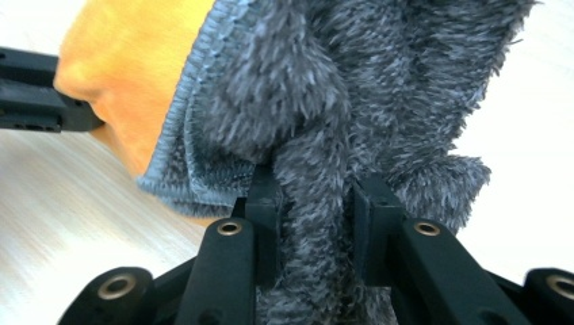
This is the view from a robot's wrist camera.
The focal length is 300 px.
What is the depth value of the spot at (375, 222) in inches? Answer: 2.9
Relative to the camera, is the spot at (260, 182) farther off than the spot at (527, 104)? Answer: no
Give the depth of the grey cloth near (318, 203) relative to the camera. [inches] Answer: 3.2
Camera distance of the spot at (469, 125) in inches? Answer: 8.4
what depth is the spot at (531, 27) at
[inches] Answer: 9.7
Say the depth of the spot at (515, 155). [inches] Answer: 8.0
